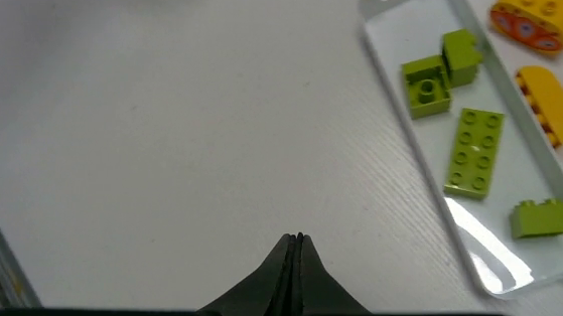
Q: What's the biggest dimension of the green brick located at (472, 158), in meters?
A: 0.07 meters
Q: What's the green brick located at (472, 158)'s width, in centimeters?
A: 3 centimeters
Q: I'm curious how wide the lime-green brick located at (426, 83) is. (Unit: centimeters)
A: 3 centimeters
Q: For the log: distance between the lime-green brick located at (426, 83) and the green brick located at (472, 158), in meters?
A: 0.07 meters
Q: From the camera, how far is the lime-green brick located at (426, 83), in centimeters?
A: 31 centimeters
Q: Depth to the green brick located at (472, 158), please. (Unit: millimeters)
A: 291 millimeters
